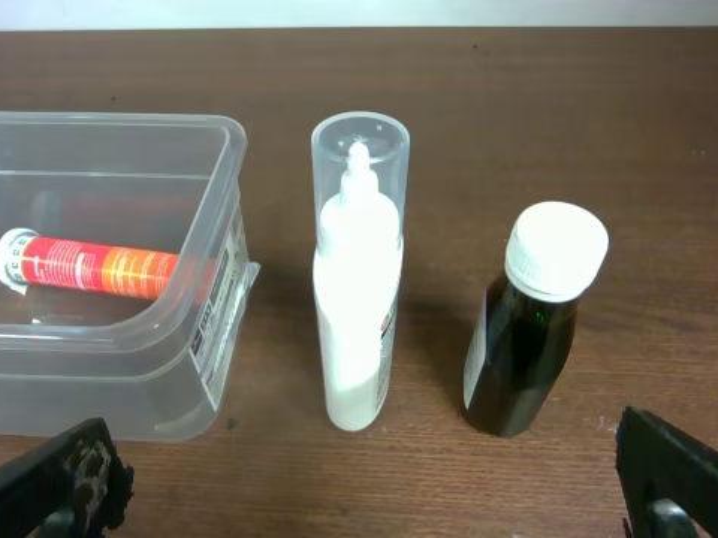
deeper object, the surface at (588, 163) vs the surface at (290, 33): the surface at (290, 33)
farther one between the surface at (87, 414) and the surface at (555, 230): the surface at (87, 414)
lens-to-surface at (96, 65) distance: 503 mm
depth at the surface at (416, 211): 339 mm
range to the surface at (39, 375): 174 mm
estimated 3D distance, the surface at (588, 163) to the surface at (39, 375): 378 mm
